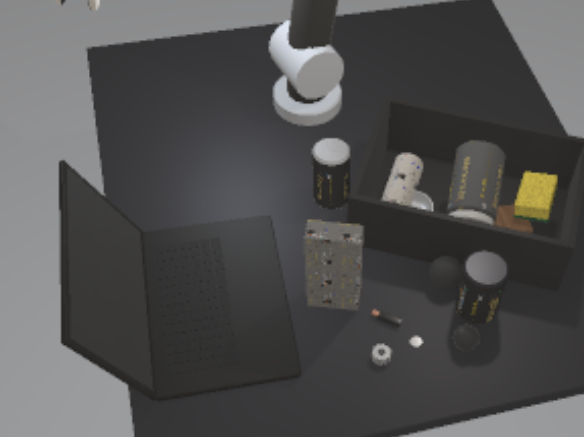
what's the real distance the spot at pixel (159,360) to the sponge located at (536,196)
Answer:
69 cm.
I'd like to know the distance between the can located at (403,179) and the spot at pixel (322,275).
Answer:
26 cm.
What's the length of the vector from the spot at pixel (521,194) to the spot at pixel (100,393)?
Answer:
133 cm.
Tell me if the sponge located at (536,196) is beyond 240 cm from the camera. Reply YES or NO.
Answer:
NO.
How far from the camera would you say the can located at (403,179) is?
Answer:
145 cm.
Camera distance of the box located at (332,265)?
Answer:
128 cm.
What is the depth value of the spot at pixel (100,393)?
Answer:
222 cm.
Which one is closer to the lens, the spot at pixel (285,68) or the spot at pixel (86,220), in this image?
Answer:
The spot at pixel (86,220).
